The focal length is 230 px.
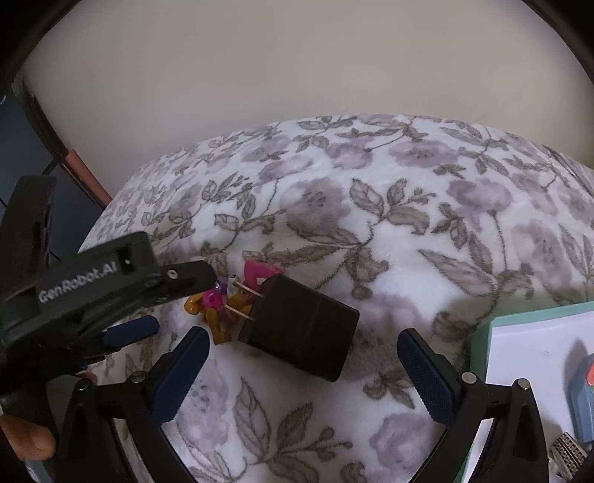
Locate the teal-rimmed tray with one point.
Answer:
(494,323)

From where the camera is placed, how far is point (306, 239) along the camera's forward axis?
0.177 metres

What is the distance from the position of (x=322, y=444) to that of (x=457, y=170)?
24.4 centimetres

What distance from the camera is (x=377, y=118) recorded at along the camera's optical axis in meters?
0.254

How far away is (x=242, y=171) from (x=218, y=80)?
0.234 m

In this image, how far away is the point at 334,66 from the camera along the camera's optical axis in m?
0.236

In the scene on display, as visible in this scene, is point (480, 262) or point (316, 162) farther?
point (316, 162)

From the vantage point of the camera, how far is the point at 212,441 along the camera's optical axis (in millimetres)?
111

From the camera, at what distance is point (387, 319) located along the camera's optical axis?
126mm

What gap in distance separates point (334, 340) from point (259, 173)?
0.719ft

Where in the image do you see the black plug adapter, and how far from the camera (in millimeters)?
(301, 329), 103 millimeters

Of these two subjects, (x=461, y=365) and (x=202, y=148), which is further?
(x=202, y=148)

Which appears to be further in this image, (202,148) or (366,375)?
(202,148)

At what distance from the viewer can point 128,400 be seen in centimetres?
4.7

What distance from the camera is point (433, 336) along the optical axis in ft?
0.366

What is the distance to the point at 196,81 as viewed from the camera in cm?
31.2

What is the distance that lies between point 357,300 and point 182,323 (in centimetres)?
14.4

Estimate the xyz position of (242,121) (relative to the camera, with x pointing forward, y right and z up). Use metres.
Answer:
(0.371, -0.115, 0.271)

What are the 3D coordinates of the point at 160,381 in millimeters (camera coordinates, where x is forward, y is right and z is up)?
(61, -49, -42)
